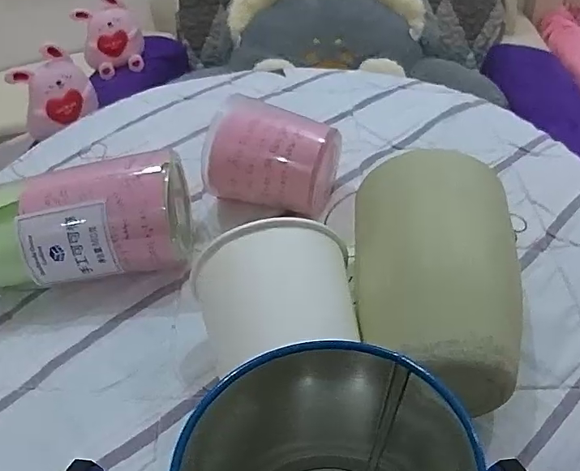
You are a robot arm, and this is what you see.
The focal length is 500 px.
point (x=551, y=421) depth from viewpoint: 19 cm
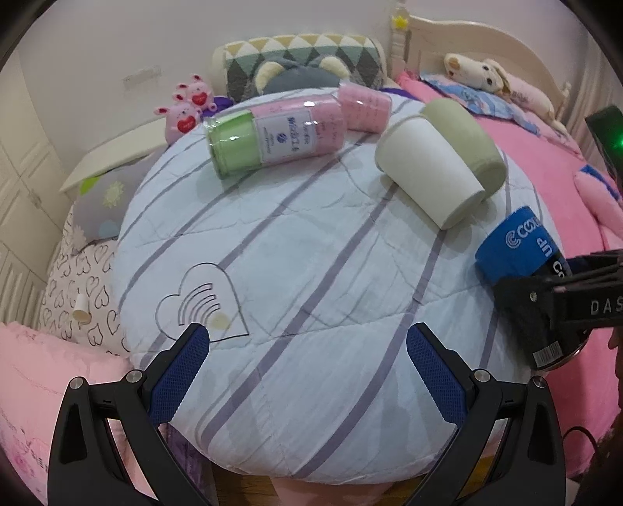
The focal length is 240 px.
point (x=250, y=327) depth from viewpoint: 14 cm
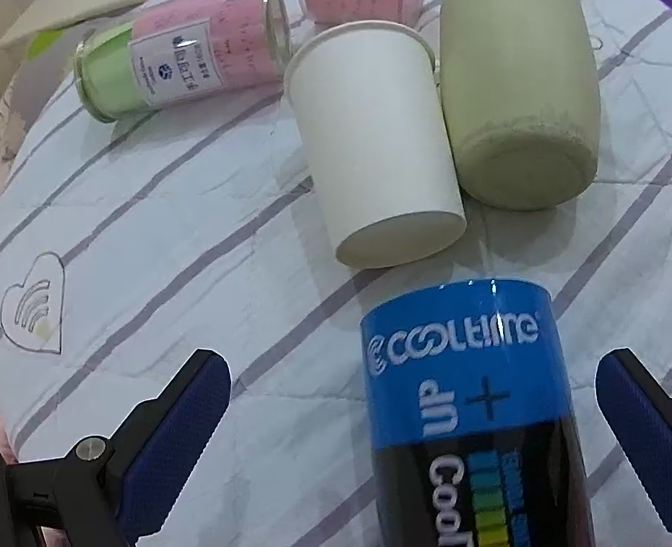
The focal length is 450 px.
point (x=496, y=435) depth from viewpoint: 10 cm
